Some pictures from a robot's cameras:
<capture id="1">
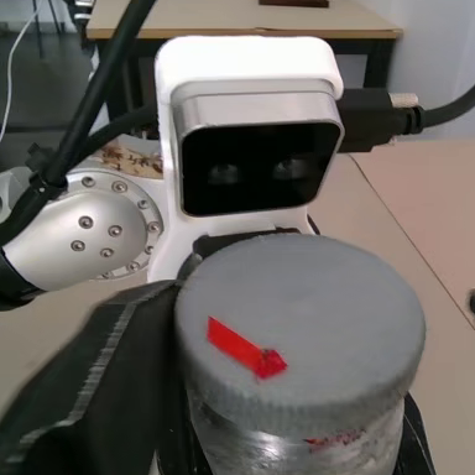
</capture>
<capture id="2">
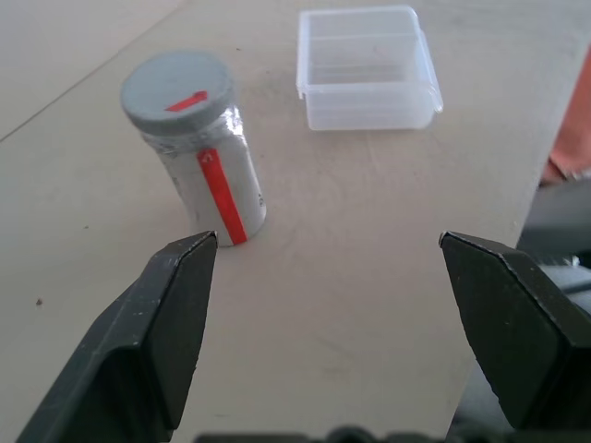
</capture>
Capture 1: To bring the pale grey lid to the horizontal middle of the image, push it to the left.
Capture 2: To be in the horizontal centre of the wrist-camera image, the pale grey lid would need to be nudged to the right.
